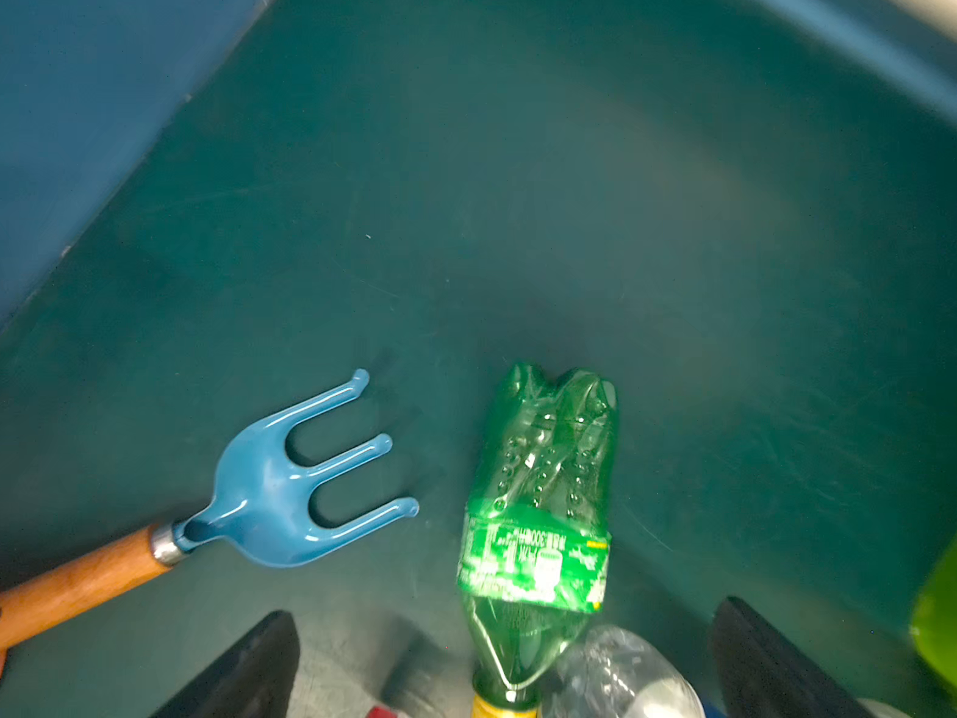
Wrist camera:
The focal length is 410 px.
The green bottle @ (539, 493) — left of the gripper or not? Format: JSON -> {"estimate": false}
Tell me the distance from the viewpoint to the green bottle @ (539, 493). Use centimeters. Round it. Format: JSON -> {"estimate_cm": 18}
